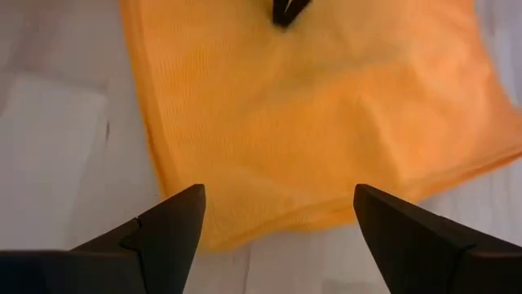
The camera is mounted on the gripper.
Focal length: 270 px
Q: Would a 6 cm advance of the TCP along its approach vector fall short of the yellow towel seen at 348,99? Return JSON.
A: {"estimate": true}
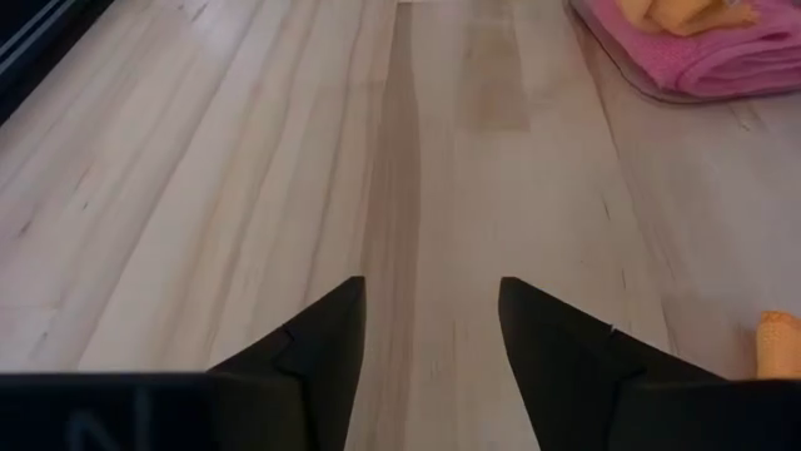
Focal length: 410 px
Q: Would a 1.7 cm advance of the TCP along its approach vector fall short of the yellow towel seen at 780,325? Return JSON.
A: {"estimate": true}
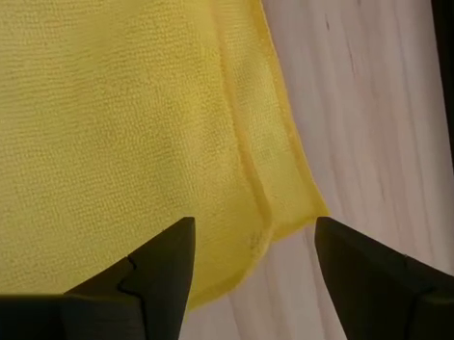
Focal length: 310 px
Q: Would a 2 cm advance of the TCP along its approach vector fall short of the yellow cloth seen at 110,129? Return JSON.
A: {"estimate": true}
